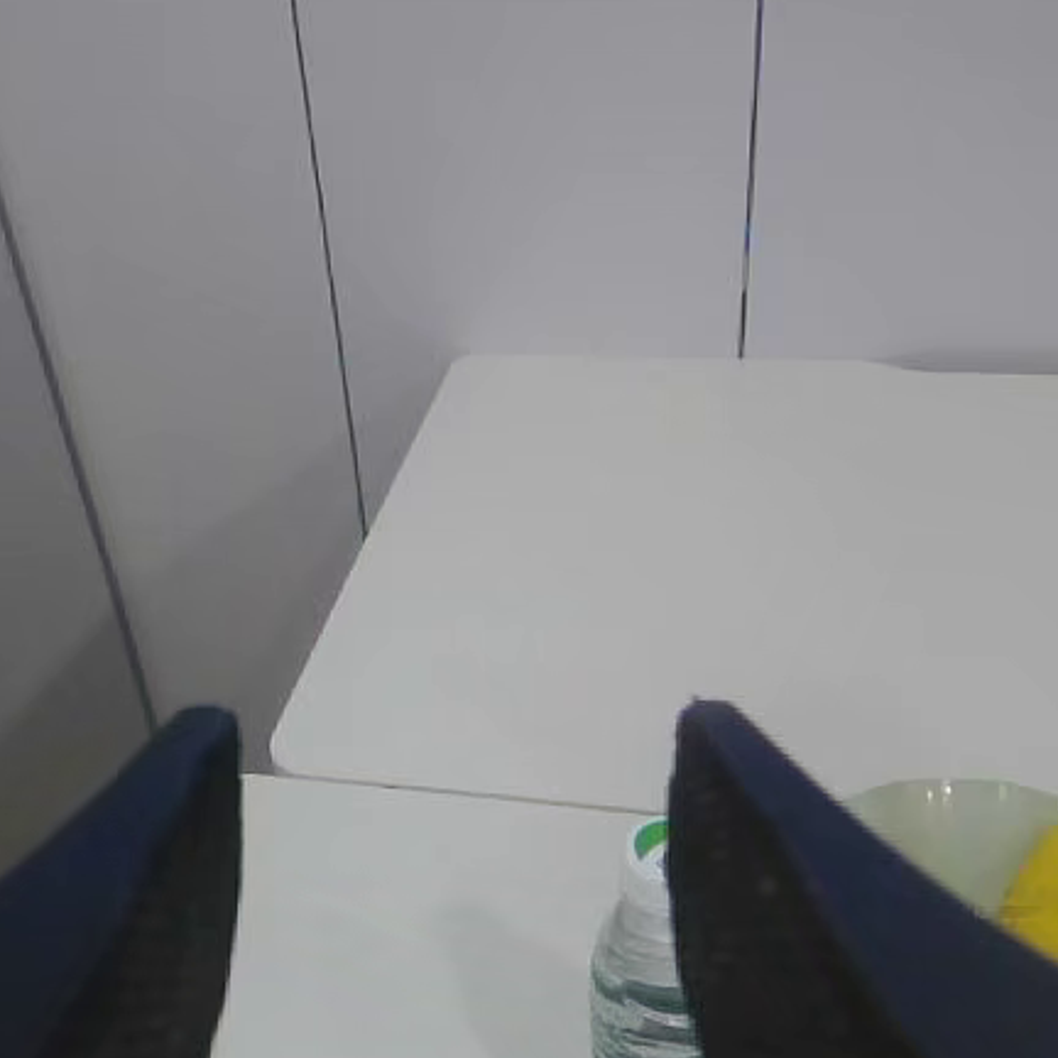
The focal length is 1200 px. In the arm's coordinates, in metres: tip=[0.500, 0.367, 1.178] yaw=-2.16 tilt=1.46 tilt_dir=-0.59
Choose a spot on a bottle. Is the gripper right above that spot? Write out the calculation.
Bottle: at (650, 1002)
Spot straight below the gripper: below the image
Error right in the image ≈ 0.064 m
Error up in the image ≈ 0.194 m
Image right, in the arm's axes = (cos(yaw), sin(yaw)) = (cos(-2.16), sin(-2.16)) = (-0.556, -0.831)
Image up, in the arm's axes = (-sin(yaw), cos(yaw)) = (0.831, -0.556)
Move = error right × image right + error up × image up = 0.064 × (-0.556, -0.831) + 0.194 × (0.831, -0.556) = (0.126, -0.161) m
Target = tip + move = (0.500, 0.367) + (0.126, -0.161) = (0.626, 0.206) m
Distance to move = √(0.126² + (-0.161)²) = 0.204 m
Lined up (within 0.02 m)? 0.204 ≥ 0.02, so no
